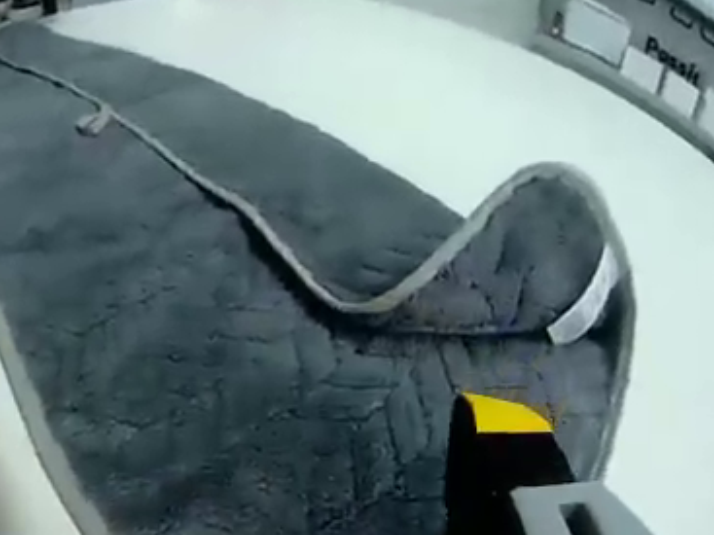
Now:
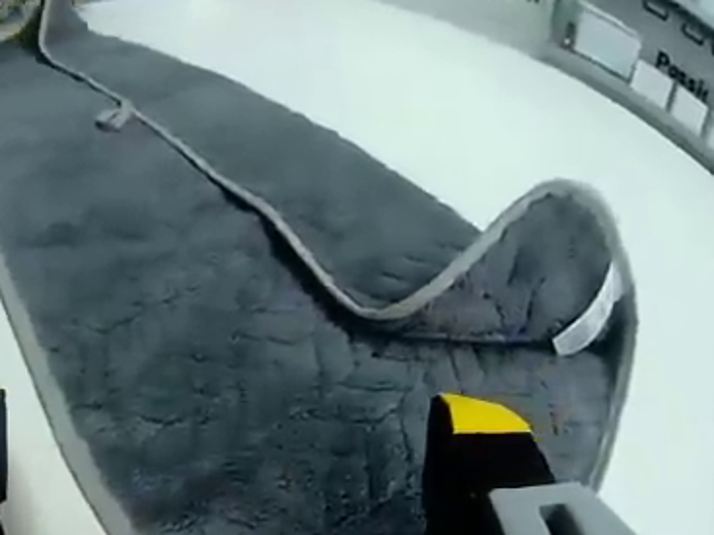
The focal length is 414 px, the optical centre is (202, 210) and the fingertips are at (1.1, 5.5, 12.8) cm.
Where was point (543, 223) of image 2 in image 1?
[530, 207]
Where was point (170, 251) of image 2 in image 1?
[145, 252]
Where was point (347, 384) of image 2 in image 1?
[330, 382]
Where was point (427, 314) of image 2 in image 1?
[411, 307]
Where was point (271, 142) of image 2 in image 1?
[250, 140]
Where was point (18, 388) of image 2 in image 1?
out of view
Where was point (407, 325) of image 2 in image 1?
[391, 320]
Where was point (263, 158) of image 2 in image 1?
[241, 155]
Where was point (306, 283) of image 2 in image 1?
[284, 278]
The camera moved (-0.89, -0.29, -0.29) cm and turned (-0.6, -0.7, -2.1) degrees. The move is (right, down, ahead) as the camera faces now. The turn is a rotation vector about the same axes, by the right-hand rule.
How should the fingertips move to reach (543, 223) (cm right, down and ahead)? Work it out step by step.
In image 1: (530, 207)
Lens distortion: too large to triangulate
Estimated depth ≈ 12.6 cm
Right of the camera ≈ 13.8 cm
Down from the camera ≈ 0.5 cm
From the fingertips = (right, down, depth) − fingertips = (13.8, 0.5, 12.6) − (1.1, 5.5, 12.8) = (12.7, -5.0, -0.2) cm
Between the fingers? no
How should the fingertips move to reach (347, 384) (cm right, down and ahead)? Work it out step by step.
In image 1: (330, 382)
Lens distortion: too large to triangulate
Estimated depth ≈ 13.8 cm
Right of the camera ≈ 5.4 cm
Down from the camera ≈ 6.5 cm
From the fingertips = (right, down, depth) − fingertips = (5.4, 6.5, 13.8) − (1.1, 5.5, 12.8) = (4.3, 1.0, 1.0) cm
Between the fingers? maybe
